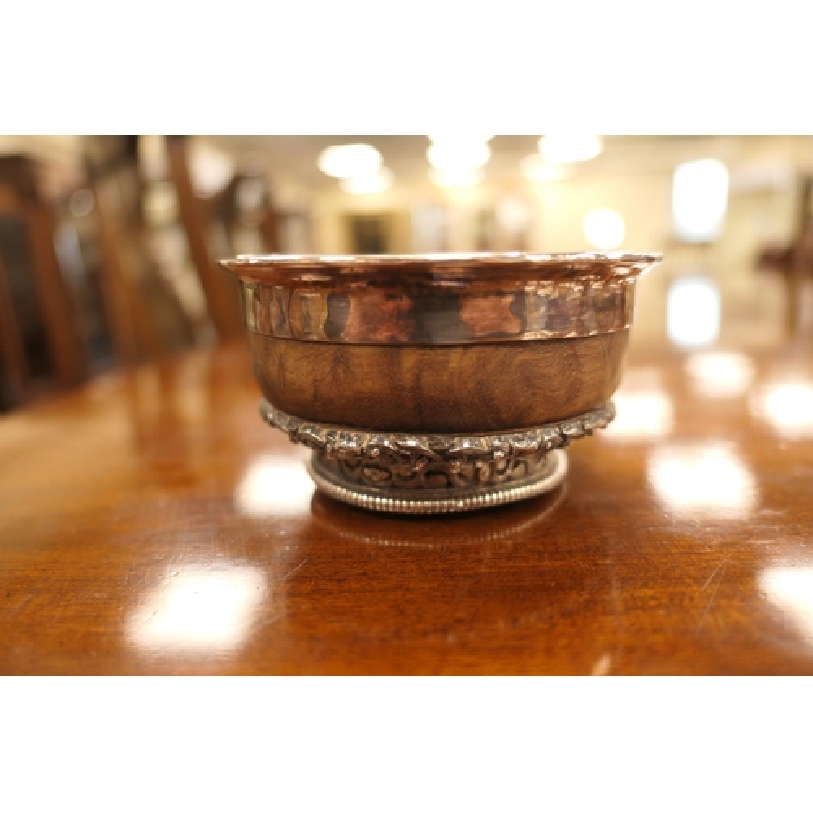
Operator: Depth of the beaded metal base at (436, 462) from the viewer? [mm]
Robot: roughly 279 millimeters
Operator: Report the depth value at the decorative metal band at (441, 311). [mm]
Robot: roughly 254 millimeters
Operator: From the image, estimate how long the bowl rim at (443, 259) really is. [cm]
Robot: roughly 12.1 centimeters
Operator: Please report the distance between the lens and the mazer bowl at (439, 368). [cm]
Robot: roughly 26.0 centimeters
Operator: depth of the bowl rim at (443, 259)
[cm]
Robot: roughly 24.4 centimeters
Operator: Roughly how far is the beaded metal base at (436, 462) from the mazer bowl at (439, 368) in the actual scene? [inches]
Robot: roughly 1.3 inches
